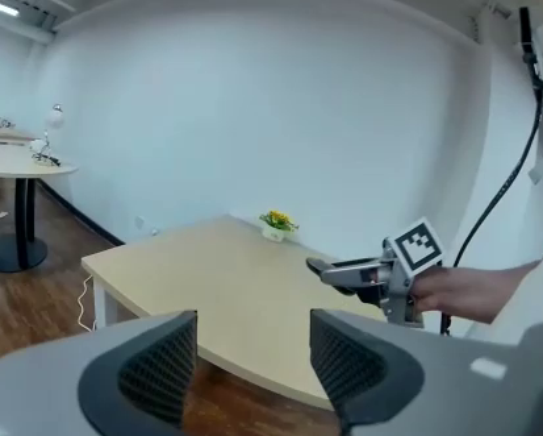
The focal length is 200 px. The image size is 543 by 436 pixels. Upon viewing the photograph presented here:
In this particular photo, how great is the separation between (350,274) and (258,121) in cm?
123.3

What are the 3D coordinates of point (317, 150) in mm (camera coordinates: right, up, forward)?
(292, 422, 1205)

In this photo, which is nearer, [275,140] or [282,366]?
[282,366]

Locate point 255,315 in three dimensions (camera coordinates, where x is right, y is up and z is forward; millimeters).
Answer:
(-40, -257, 491)

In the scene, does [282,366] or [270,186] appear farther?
[270,186]

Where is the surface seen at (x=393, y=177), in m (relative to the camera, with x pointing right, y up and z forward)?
(0.763, 0.253, 1.128)

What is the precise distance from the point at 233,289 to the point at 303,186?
2.840 feet

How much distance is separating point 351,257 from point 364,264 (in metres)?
1.059

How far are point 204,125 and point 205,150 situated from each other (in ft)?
0.629

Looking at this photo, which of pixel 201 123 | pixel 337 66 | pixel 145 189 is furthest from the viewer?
pixel 145 189

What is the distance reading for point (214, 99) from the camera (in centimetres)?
129.5

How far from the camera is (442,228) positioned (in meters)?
1.092

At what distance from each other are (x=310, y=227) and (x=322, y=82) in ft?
3.122

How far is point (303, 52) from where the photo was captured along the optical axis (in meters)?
1.115

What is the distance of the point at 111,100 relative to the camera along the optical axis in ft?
4.964

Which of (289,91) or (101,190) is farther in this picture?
(101,190)

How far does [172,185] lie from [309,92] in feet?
3.977

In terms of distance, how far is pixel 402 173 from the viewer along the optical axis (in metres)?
1.111

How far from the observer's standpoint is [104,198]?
1.675 m

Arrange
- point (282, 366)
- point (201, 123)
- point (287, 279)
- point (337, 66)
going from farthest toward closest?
point (201, 123) > point (337, 66) > point (287, 279) > point (282, 366)

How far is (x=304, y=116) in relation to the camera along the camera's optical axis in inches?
46.78

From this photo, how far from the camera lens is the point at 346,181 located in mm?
1197

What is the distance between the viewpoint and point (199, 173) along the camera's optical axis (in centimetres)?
140.1
